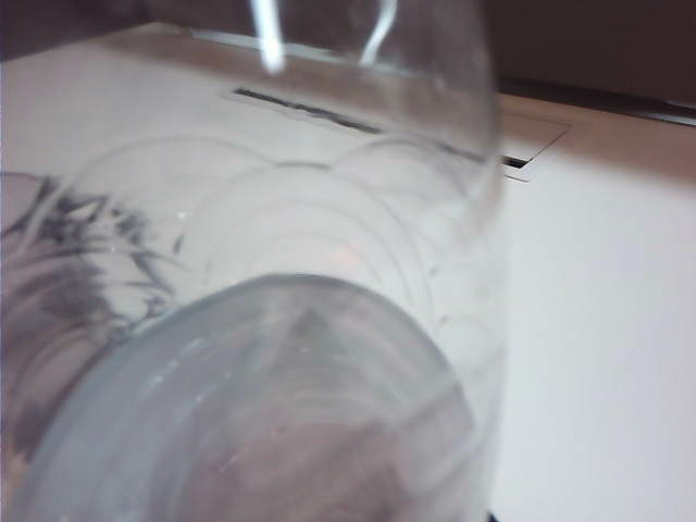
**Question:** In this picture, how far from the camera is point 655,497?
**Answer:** 17.7 cm

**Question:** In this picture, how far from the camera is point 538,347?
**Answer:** 23.8 cm

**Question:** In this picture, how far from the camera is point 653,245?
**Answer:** 29.2 cm

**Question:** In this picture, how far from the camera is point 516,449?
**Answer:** 19.7 cm

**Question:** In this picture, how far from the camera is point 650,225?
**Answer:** 30.6 cm

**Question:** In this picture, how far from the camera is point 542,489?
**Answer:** 18.4 cm

